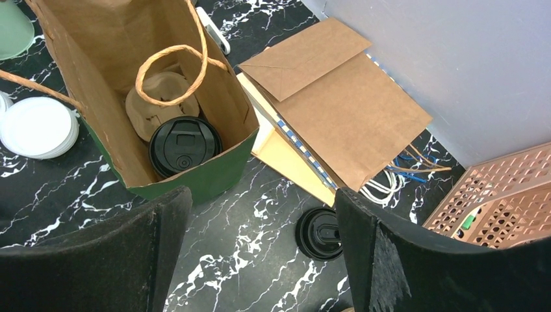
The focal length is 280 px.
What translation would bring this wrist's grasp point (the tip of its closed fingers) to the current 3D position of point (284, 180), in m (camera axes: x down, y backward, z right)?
(0.020, -0.351, 0.024)

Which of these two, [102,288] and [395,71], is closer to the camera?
[102,288]

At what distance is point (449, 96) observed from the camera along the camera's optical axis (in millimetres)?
532

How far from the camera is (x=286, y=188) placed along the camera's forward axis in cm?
49.7

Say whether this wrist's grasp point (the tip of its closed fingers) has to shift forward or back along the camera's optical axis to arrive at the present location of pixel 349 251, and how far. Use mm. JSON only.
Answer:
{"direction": "back", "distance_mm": 26}

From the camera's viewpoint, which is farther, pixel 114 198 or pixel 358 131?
pixel 358 131

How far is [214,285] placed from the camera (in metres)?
0.431

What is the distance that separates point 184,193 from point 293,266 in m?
0.367

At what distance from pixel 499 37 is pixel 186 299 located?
0.613 meters

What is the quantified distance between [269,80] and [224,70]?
0.821ft

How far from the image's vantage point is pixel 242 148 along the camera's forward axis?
252mm

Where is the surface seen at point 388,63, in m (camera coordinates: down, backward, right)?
(-0.199, -0.583, 0.235)

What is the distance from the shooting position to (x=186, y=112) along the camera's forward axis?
18.05 inches

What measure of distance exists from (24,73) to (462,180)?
82.5 cm

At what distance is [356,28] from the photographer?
1.930 ft

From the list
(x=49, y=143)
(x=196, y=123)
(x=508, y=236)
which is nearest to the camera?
(x=196, y=123)

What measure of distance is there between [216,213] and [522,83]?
52.6 cm

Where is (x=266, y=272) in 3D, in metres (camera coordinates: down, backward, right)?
(0.182, -0.452, -0.016)

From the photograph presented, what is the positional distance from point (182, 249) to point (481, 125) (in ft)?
1.884

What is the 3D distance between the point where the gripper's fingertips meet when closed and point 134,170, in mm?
171

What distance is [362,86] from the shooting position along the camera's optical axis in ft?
1.827

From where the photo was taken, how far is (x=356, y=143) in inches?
19.45

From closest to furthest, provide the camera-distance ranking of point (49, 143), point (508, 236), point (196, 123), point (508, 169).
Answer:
point (196, 123), point (49, 143), point (508, 169), point (508, 236)

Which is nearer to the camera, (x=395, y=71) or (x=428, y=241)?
(x=428, y=241)

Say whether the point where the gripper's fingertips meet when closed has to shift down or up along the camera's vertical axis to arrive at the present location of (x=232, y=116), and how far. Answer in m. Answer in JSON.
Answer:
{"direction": "up", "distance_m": 0.063}

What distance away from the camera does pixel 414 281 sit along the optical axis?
6.7 cm

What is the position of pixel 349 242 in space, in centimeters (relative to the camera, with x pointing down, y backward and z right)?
(3.6, -12.2, 3.2)
